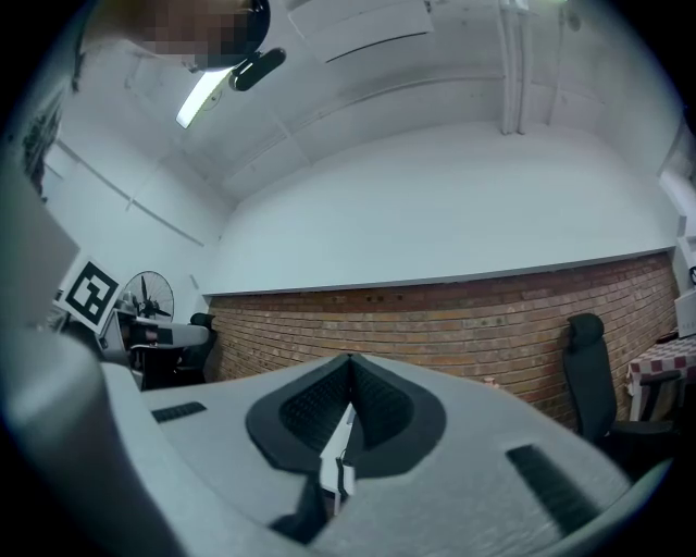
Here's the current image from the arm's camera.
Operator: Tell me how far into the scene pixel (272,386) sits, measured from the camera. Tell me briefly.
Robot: 0.07 meters or so.
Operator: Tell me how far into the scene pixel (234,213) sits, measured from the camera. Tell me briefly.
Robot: 2.45 meters or so.
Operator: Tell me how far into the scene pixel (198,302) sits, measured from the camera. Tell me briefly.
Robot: 1.84 meters or so.
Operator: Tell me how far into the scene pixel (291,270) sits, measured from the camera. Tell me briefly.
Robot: 1.20 meters or so.
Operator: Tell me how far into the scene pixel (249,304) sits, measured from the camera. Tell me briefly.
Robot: 1.49 meters or so.
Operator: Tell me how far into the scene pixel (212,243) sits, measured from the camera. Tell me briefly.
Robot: 2.17 meters or so.
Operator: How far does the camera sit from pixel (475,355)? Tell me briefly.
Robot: Somewhere near 0.64 meters.
